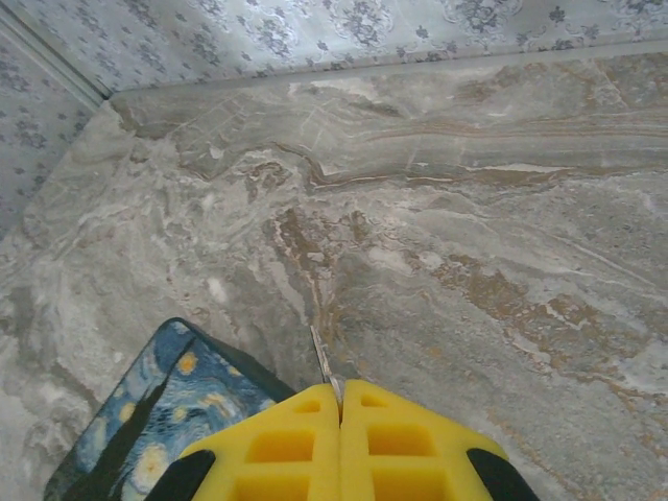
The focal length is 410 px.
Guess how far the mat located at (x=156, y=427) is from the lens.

22.9cm

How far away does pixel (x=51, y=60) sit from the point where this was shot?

63.8cm

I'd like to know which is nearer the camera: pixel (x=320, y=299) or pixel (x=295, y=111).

pixel (x=320, y=299)

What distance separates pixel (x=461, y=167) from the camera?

31.4cm

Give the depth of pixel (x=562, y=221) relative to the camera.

26.1cm

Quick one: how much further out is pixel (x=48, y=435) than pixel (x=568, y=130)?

6.8cm

